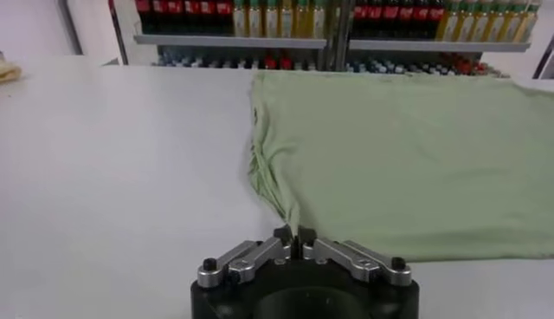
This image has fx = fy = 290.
**Quick sanity check: the spot at (x=497, y=170) more than 17 centimeters out from the camera?
[A] No
[B] Yes**
B

**Estimate the camera's range to the spot at (x=64, y=253).
[A] 46.8 centimeters
[B] 22.5 centimeters**
B

**need distance the spot at (x=333, y=167) to the spot at (x=140, y=89)
[A] 74.2 centimeters
[B] 278.8 centimeters
[C] 38.3 centimeters
[D] 143.8 centimeters**
C

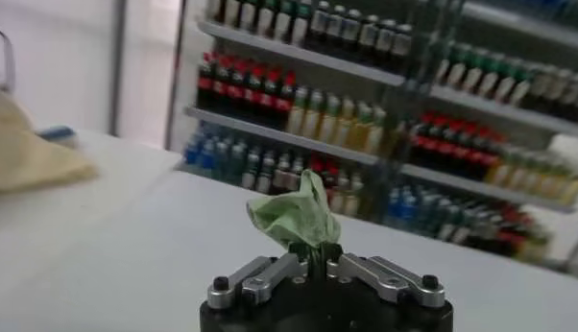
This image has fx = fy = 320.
**Quick sanity check: the spot at (x=84, y=108) more than 300 centimeters out from the camera?
[A] Yes
[B] No**
B

**Estimate the camera's range to the spot at (x=386, y=111).
[A] 260.7 centimeters
[B] 142.2 centimeters**
B

**need distance the spot at (x=3, y=140) to the spot at (x=95, y=263)
[A] 25.8 centimeters
[B] 11.8 centimeters
[C] 56.5 centimeters**
A

